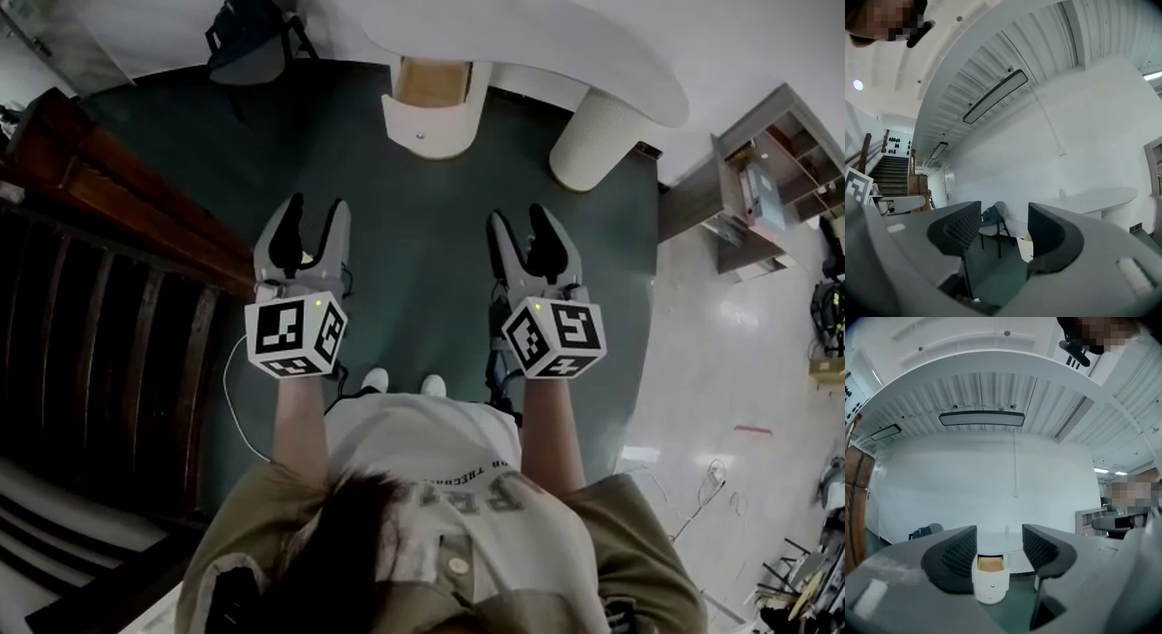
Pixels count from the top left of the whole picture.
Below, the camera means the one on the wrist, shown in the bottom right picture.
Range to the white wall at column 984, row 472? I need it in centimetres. Roughly 142.5 cm.
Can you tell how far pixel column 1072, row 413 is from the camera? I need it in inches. Approximately 47.1 in.
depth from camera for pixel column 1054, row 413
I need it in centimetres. Maybe 126.5 cm.
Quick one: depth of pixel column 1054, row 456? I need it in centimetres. Around 163.2 cm.
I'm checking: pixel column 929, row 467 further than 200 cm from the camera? no
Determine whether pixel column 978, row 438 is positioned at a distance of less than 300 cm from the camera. yes
